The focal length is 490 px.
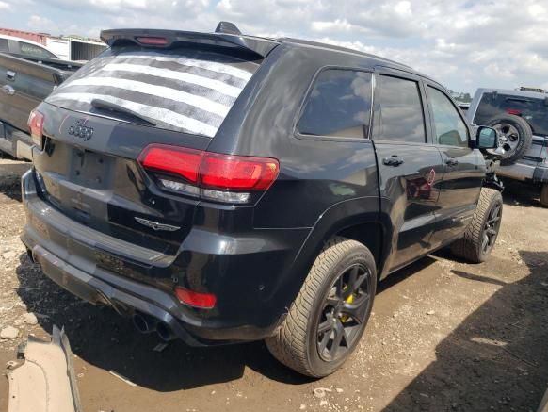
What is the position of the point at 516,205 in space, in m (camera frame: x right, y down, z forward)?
(4.32, -0.02, 8.72)

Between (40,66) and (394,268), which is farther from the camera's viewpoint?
(40,66)

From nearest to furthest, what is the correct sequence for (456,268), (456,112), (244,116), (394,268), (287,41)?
1. (244,116)
2. (287,41)
3. (394,268)
4. (456,112)
5. (456,268)

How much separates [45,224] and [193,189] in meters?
1.05

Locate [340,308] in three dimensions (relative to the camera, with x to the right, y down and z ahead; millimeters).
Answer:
(387, 599, 2871)

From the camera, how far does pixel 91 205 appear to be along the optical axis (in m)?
2.45

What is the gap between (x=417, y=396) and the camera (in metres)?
2.86

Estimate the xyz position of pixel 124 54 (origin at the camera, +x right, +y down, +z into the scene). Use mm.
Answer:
(-830, -843, 2774)

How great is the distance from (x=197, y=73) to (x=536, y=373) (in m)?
2.86

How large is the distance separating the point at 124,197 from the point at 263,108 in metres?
0.76

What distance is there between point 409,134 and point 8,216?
379 cm

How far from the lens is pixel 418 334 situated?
362 cm

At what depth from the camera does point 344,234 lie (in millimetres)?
2911

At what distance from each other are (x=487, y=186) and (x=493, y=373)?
3331mm

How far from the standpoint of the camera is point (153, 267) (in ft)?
7.22

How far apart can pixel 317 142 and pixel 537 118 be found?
7216 millimetres

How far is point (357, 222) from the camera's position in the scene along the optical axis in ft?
9.04

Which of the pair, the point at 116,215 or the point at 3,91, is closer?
the point at 116,215

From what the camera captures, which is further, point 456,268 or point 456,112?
point 456,268

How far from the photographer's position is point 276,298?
7.73 feet

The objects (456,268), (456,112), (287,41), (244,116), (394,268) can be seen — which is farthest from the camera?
(456,268)

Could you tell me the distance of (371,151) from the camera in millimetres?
2841

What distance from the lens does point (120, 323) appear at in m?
3.24
